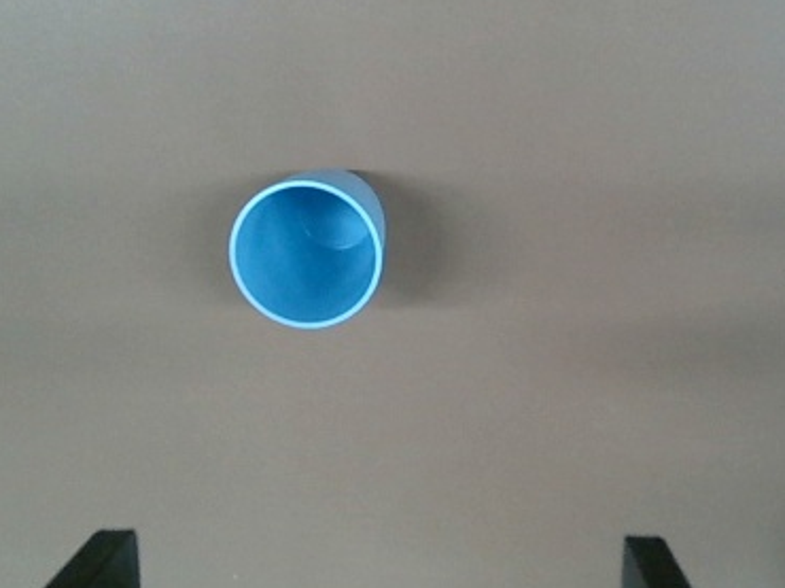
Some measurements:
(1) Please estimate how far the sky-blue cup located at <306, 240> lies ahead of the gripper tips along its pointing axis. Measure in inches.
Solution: around 14.1 in
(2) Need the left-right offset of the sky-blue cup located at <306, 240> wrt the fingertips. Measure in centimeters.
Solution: left 7.1 cm
